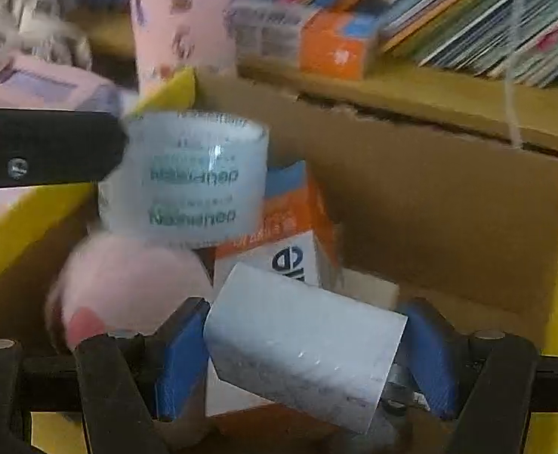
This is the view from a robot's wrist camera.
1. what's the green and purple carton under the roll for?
that carton is orange and white, not green and purple
2. Need to know if the spot at 495,442 is further from the camera than the white block at pixel 303,356. True or false?
False.
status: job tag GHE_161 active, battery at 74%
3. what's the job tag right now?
the job tag is GHE_161.
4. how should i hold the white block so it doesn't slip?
grip it evenly on two opposite sides and keep it steady as you lift.
5. Of the carton at pixel 299,236 and the spot at 469,45, which has the smaller depth?
The carton at pixel 299,236.
6. For this image, determine the depth of the spot at 339,47.
18.7 inches.
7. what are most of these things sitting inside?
an open cardboard box
8. What's the range from the camera to the spot at 63,254?
10.8 inches.
